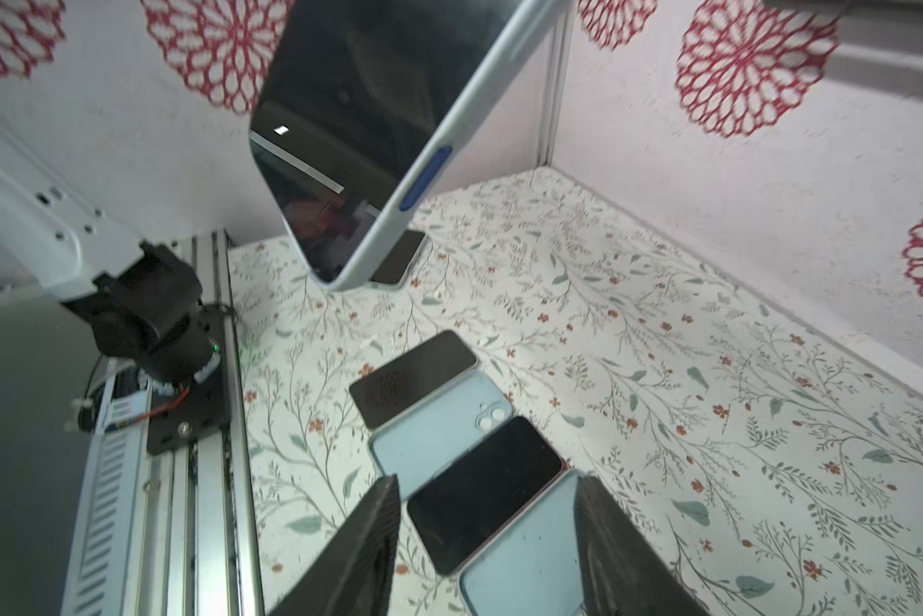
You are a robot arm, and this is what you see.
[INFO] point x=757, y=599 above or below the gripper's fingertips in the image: below
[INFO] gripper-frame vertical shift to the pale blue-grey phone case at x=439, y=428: 20 centimetres down
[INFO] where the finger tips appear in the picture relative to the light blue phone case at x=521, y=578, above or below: above
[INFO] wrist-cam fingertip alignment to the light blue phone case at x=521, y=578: 3 centimetres right and 24 centimetres down
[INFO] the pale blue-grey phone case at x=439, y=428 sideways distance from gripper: 5 centimetres left
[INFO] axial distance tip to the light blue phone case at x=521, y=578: 10 centimetres
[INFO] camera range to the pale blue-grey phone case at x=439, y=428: 38 centimetres
